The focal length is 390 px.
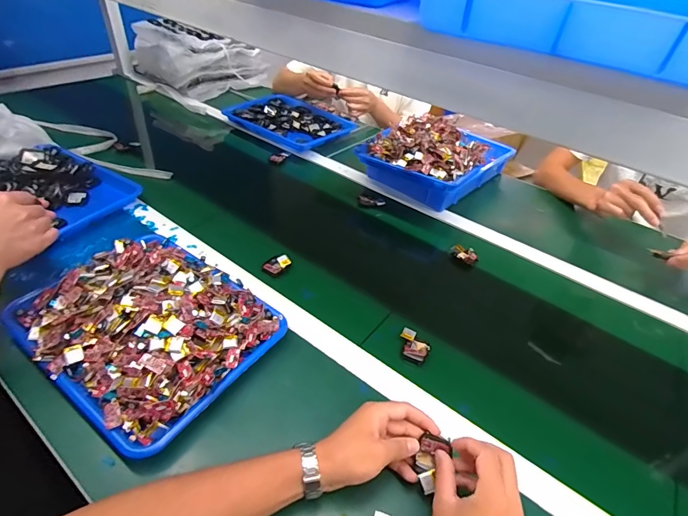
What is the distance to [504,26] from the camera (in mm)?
256

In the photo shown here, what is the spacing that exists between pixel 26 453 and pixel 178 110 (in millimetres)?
944

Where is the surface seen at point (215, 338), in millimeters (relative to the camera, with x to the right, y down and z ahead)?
(-168, 105, 506)

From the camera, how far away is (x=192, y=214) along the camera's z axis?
0.756 meters

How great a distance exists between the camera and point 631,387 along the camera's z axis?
1048mm

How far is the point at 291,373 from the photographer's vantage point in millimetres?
522

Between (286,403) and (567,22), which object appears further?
(286,403)

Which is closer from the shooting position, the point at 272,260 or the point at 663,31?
the point at 663,31

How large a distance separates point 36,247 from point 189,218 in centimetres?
26.9

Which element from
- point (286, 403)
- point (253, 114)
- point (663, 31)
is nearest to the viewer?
point (663, 31)

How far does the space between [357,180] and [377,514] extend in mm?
714

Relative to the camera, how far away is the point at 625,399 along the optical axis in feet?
3.452

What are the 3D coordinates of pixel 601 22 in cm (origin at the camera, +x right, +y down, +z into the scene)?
(15.2, -13.9, 22.8)

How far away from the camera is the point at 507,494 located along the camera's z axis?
344 mm

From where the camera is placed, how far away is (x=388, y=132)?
35.07 inches

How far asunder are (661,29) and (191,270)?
1.827ft

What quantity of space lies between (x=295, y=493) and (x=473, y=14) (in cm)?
43.4

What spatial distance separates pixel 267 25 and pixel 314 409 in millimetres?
453

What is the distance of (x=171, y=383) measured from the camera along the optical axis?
1.575 ft

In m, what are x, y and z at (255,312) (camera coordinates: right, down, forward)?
(-0.128, 0.078, 0.559)

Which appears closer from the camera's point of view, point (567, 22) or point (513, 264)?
point (567, 22)

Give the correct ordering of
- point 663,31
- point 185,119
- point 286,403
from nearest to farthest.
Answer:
point 663,31 < point 286,403 < point 185,119

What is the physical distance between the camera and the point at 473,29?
0.876 feet
